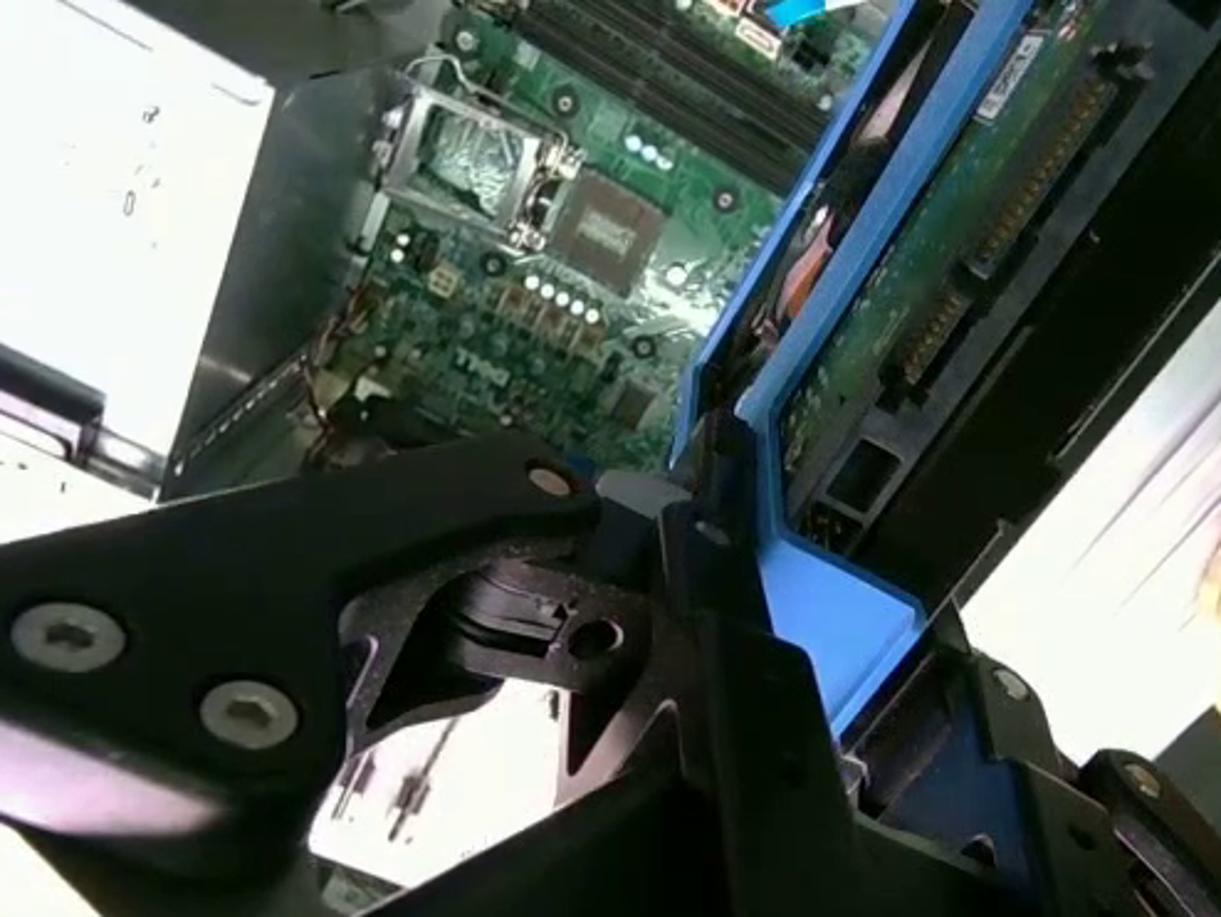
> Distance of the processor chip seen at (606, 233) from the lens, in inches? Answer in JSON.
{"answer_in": 16.5}
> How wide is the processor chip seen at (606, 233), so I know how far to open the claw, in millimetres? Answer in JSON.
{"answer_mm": 41}
